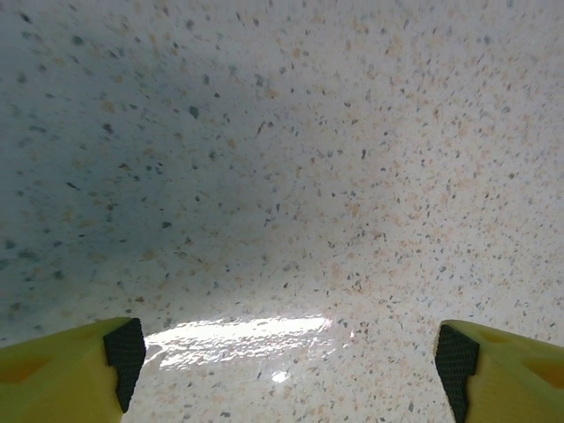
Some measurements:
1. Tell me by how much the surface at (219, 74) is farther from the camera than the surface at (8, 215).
~2.1 cm
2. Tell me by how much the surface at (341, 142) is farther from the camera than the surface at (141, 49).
~3.3 cm
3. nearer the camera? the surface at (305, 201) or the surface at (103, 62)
The surface at (103, 62)
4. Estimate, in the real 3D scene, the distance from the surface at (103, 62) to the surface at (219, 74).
~3.6 cm
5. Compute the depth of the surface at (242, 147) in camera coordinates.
~12.4 cm
